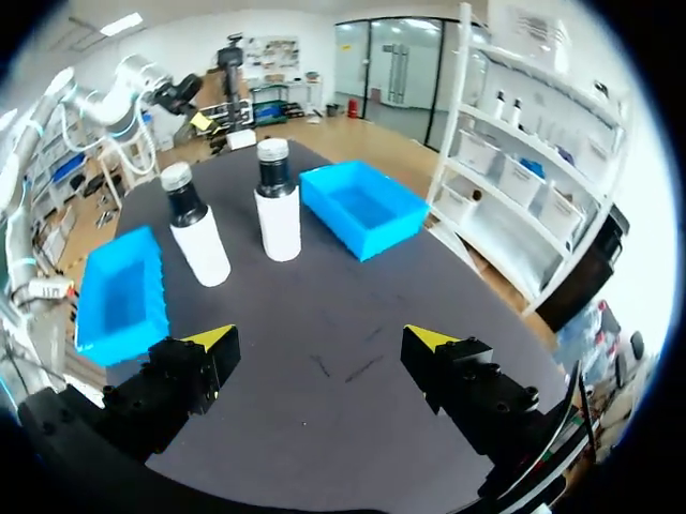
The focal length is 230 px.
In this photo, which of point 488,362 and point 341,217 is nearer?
point 488,362

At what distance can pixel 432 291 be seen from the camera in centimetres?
35.7

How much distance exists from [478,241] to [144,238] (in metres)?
1.74

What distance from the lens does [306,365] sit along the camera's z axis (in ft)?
0.88

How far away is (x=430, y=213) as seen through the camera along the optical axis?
1754 mm

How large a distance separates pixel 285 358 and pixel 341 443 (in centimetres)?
13.6

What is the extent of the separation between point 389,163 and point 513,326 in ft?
8.35

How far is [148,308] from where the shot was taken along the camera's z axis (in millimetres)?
213

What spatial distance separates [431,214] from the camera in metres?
1.75

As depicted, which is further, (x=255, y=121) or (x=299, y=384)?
(x=255, y=121)

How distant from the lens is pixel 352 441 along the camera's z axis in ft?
0.65

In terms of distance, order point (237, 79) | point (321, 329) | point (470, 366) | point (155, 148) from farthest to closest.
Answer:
point (155, 148) → point (237, 79) → point (321, 329) → point (470, 366)

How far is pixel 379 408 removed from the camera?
0.753 feet

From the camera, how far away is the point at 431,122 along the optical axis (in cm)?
288.8

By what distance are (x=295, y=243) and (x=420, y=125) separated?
12.293 ft

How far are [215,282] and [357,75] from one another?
15.689 feet

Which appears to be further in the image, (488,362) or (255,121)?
(255,121)

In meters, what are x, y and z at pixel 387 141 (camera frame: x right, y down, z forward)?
(0.852, -1.639, 3.059)

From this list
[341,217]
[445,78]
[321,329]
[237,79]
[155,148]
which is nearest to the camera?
[321,329]

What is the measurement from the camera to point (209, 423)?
19.1cm

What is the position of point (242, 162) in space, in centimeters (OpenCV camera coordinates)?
(-28.7, -29.0, 66.4)

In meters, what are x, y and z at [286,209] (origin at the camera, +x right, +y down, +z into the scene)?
(-0.062, -0.059, 0.313)

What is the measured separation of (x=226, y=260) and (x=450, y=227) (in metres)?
1.58
